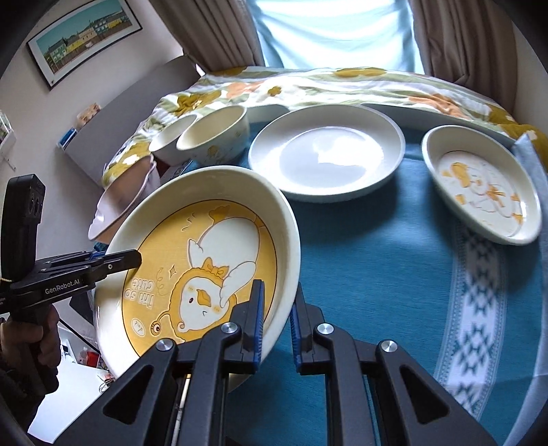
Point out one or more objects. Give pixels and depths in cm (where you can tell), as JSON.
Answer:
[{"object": "small duck saucer", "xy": [483, 185]}, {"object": "plain white plate", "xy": [325, 154], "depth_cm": 22.1}]

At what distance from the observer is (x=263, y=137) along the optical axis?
0.24 meters

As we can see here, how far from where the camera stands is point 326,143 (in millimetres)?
229

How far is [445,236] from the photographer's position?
0.13 m

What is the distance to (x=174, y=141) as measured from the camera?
291mm

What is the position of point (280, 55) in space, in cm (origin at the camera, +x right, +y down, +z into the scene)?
(4.3, -115.2, 100.6)

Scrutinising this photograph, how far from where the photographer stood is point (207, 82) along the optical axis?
38.83 inches

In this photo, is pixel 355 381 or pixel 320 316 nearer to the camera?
pixel 355 381

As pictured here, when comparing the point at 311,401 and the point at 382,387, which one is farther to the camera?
the point at 311,401

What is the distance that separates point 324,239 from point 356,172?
80 millimetres

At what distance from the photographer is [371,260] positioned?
147 millimetres

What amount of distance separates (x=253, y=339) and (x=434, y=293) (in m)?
0.13

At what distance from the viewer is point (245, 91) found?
2.749 feet

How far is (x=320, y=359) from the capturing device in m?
0.07

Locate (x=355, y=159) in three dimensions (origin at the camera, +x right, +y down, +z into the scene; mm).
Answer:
(87, -79, 202)

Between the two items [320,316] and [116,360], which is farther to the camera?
[116,360]

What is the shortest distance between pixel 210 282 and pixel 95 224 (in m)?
0.26

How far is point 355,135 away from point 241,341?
0.796 feet
